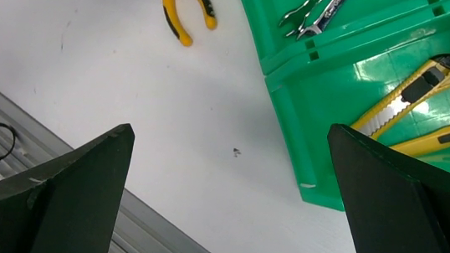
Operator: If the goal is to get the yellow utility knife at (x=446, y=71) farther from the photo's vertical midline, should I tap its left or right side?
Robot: Left
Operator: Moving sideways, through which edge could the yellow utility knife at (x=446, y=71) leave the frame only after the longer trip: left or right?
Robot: Left
